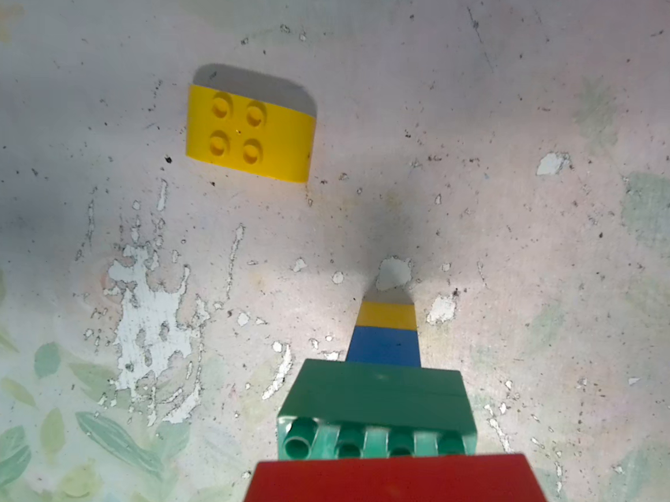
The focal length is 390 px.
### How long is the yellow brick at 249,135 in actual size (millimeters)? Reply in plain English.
About 62 millimetres.

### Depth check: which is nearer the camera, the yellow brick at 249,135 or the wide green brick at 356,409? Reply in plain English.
The wide green brick is closer.

